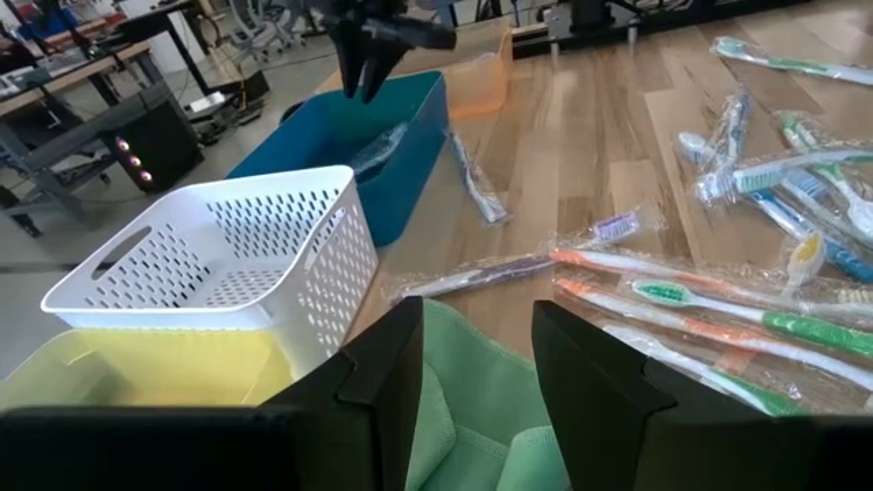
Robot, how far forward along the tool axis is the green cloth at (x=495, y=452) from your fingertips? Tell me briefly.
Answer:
75 mm from the fingertips.
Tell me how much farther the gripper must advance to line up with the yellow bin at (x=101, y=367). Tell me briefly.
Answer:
The yellow bin at (x=101, y=367): 155 mm.
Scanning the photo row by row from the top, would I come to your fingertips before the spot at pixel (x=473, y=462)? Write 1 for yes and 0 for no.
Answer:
1.
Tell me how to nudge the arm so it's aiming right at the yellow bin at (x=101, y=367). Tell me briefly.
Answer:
Roughly 241 mm to the left and 122 mm down.
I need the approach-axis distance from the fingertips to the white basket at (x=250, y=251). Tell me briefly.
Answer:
Approx. 288 mm.
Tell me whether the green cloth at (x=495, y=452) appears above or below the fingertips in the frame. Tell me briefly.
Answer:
The green cloth at (x=495, y=452) appears below the fingertips in the frame.
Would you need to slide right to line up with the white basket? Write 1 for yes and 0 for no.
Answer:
0
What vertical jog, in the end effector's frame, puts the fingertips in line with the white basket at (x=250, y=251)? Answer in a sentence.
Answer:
In the end effector's frame, the vertical correction needed to align with the white basket at (x=250, y=251) is 87 mm down.
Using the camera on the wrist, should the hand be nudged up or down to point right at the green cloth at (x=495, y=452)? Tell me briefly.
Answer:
In the picture, down.
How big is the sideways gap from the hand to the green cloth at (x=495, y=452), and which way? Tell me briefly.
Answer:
Should be 18 mm to the right.
